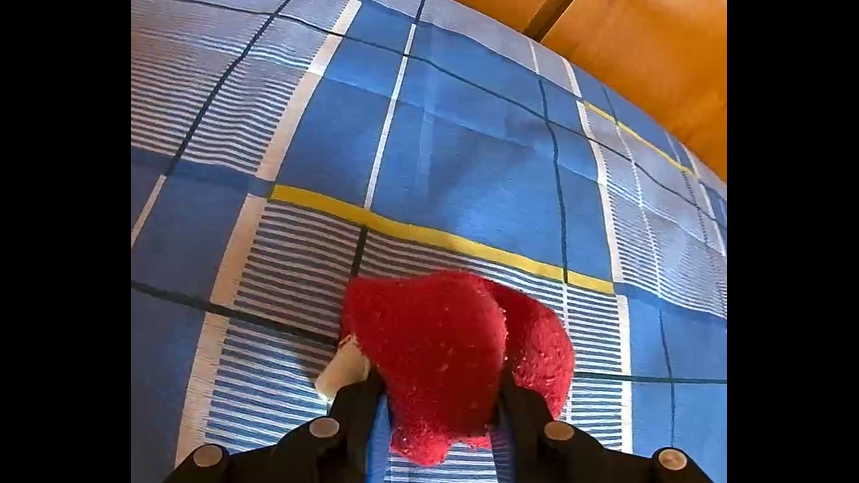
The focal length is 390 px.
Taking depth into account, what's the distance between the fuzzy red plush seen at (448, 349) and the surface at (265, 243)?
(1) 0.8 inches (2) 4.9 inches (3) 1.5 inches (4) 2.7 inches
4
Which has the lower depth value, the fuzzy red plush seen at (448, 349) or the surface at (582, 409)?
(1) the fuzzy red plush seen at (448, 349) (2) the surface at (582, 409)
1
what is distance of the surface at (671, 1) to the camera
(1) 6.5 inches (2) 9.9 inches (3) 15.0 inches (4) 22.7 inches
2
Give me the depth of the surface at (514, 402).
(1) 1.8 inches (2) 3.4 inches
2
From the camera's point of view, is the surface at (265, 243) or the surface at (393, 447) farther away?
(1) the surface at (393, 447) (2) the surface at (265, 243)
2
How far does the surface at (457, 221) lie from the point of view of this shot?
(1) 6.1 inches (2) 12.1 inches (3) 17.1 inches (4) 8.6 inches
1
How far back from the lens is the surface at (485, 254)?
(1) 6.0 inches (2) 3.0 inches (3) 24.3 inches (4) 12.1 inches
1
